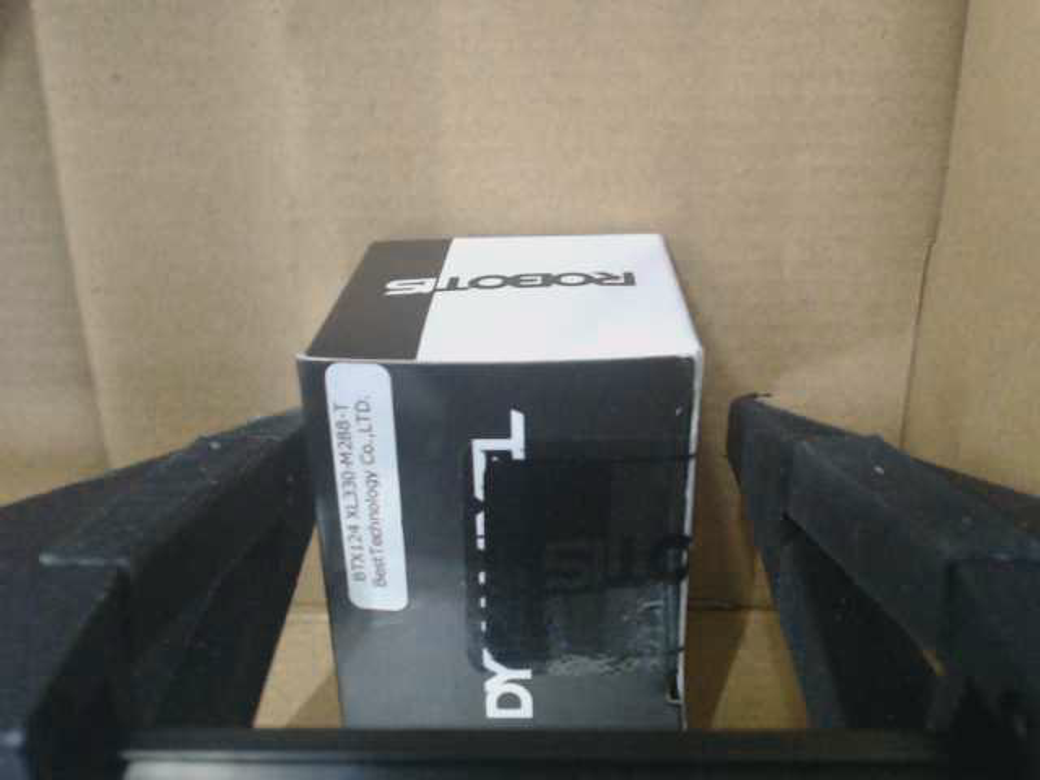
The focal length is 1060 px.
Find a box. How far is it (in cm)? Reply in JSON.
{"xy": [499, 385], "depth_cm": 12.2}
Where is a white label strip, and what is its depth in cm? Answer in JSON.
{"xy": [359, 394], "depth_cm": 12.4}
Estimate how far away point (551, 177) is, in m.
0.164
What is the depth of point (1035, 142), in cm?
13.2
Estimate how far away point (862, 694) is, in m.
0.121
